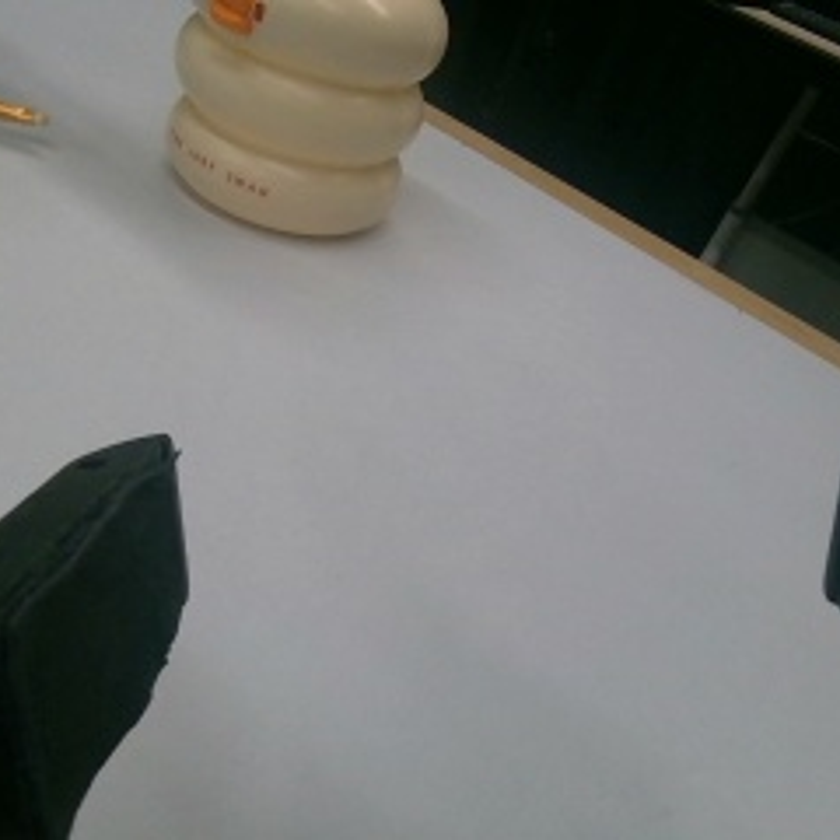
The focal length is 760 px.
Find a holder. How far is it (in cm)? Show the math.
Location: (295, 120)
Endpoints: (173, 119), (421, 119)
Size in pixels = 421 − 173 = 248 px
Actual size ≈ 10.1 cm
Distance from the camera = focal length × actual size ÷ size in pixels = 760 × 10.1 ÷ 248 = 31.0 cm
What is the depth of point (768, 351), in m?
0.40
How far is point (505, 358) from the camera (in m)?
0.31
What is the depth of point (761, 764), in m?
0.20
